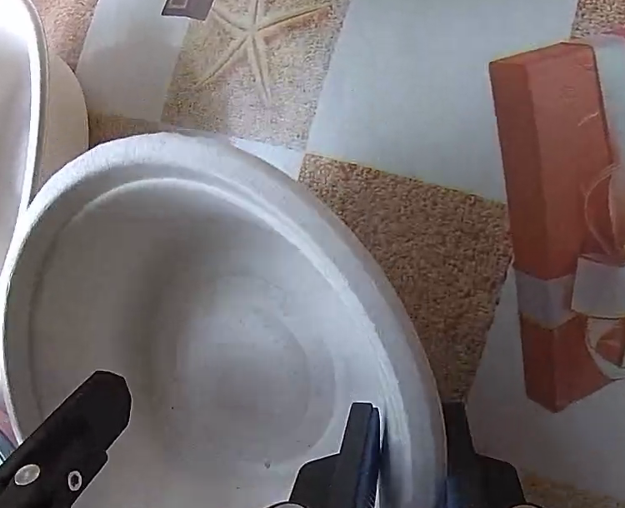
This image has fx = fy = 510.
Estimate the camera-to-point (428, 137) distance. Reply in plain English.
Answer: Point (428, 137) lies at roughly 15.2 centimetres from the camera.
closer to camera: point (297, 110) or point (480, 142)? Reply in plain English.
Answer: In the comparison between point (297, 110) and point (480, 142), the closer to the camera is point (480, 142).
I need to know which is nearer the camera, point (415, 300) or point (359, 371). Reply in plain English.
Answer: Of point (415, 300) and point (359, 371), the shallower in depth is point (359, 371).
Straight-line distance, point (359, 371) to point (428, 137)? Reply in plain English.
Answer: Measured point to point, point (359, 371) and point (428, 137) are 7.3 centimetres apart.
